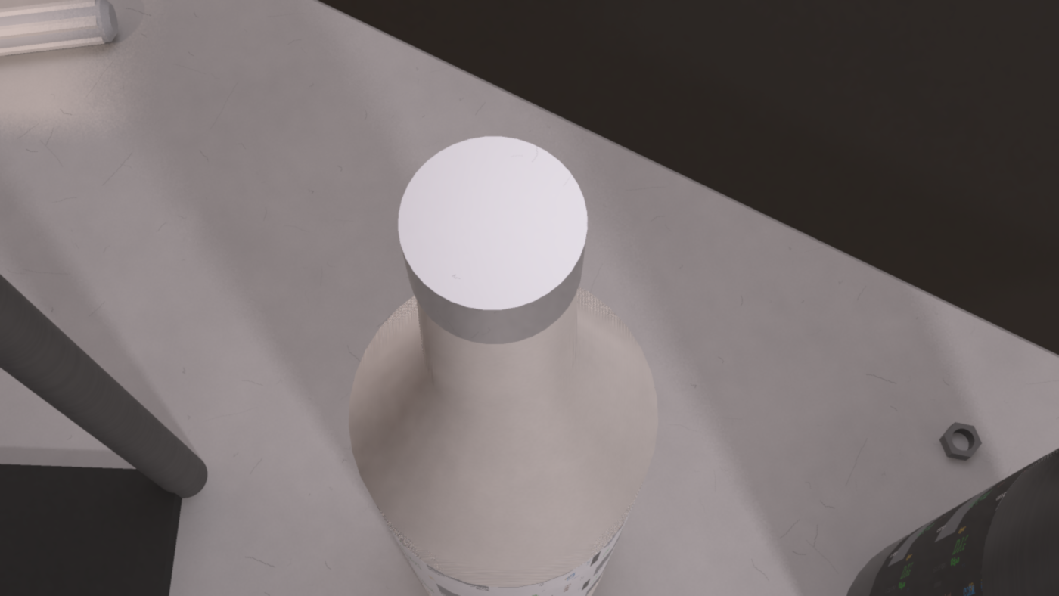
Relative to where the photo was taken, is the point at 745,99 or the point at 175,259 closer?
the point at 175,259

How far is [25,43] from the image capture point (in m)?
0.538

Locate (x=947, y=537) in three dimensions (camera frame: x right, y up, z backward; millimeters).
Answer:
(123, -70, -363)

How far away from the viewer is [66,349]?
0.336 m

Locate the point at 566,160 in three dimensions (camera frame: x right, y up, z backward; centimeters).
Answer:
(1.6, 5.9, -53.4)

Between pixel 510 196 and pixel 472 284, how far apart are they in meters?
0.016

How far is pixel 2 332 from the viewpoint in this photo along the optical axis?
11.84 inches

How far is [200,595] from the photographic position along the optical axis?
0.469m

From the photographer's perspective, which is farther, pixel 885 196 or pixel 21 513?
pixel 885 196

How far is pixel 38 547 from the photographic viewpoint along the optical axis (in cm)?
46.5

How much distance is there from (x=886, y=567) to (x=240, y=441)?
249 mm

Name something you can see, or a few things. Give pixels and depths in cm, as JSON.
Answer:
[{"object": "nut", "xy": [967, 433], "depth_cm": 48.9}]

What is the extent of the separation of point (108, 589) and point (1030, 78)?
1.970 ft

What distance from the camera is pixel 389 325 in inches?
11.74

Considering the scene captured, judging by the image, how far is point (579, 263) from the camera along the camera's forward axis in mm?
196

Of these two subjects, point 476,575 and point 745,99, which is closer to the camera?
point 476,575

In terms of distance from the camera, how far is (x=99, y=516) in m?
0.469

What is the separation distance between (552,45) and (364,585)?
24.69 inches
